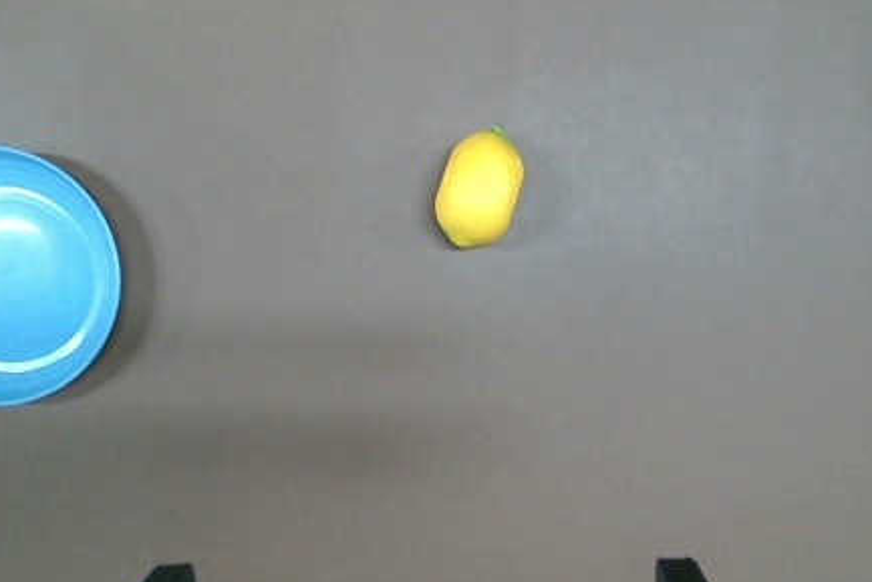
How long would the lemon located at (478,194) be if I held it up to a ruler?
About 91 millimeters

